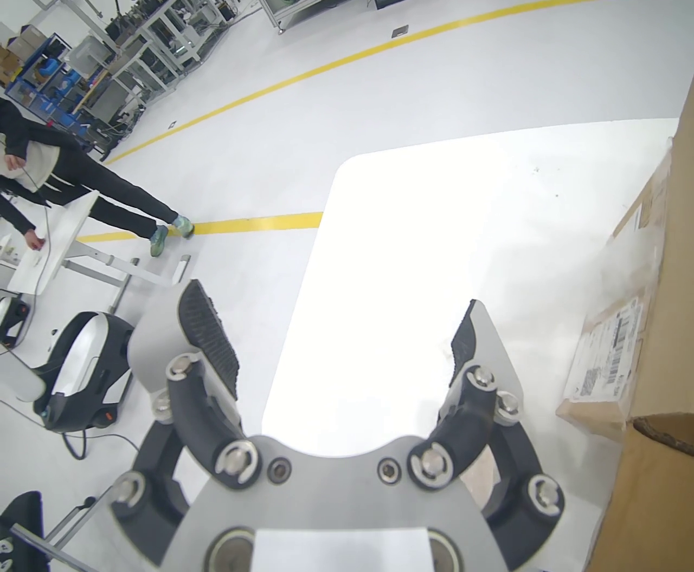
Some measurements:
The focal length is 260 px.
What is the depth value of the surface at <53, 234>? Give it in meters.
1.30 m.
For this image, determine the depth of the surface at <506, 56>. Give it in meters.
Around 1.28 m.
Given the surface at <116, 160> and the surface at <116, 208>, return the one closer to the camera.
The surface at <116, 208> is closer to the camera.
